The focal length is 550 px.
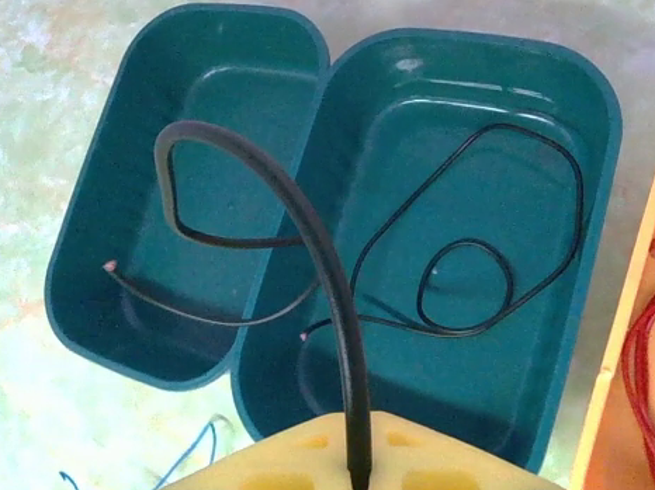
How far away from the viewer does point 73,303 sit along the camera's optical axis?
0.380 metres

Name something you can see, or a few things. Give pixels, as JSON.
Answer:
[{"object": "black cable", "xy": [347, 409]}]

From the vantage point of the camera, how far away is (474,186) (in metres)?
0.333

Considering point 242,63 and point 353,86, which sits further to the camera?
point 242,63

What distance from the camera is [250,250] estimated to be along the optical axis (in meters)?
0.388

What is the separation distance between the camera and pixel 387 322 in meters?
0.335

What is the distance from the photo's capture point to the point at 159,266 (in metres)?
0.416

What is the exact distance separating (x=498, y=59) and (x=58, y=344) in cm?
38.8

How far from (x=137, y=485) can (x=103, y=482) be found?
30 millimetres

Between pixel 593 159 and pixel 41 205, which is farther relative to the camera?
pixel 41 205

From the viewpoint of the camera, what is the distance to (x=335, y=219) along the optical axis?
13.99 inches

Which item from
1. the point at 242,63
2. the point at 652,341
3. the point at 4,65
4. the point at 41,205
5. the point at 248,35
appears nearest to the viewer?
the point at 652,341

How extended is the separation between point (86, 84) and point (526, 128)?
38.4cm

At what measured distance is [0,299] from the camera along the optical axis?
1.577 feet

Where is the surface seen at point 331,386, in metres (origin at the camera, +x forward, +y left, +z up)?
(0.342, -0.003, -0.087)

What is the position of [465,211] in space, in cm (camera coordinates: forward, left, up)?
(33.3, -8.5, 2.1)

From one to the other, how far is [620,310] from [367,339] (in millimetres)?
151

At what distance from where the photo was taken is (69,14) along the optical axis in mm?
523
